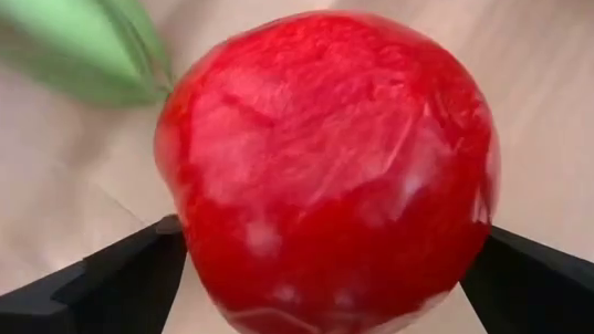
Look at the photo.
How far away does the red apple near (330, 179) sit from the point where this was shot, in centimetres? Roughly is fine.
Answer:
Roughly 7 centimetres.
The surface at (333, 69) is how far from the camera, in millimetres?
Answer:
The surface at (333, 69) sits about 71 millimetres away.
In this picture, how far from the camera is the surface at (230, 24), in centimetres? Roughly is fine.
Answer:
Approximately 13 centimetres.
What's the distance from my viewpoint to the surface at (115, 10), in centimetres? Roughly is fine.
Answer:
I'd say 10 centimetres.
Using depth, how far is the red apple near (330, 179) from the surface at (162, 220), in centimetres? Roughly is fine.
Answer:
Straight line: 6 centimetres.
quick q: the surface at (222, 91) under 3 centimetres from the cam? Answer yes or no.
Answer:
no
